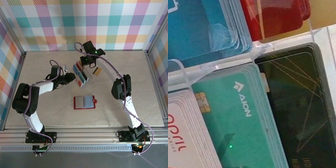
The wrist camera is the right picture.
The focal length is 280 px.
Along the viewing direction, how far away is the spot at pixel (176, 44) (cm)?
around 13.0 centimeters
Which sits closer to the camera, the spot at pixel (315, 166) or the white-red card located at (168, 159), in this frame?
the white-red card located at (168, 159)
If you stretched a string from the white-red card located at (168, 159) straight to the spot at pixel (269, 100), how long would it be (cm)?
around 6.0 centimeters
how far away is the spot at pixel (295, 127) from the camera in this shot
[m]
around 0.151 meters
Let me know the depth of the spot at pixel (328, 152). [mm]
around 152 millimeters
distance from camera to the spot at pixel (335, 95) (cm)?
around 52.7 centimeters
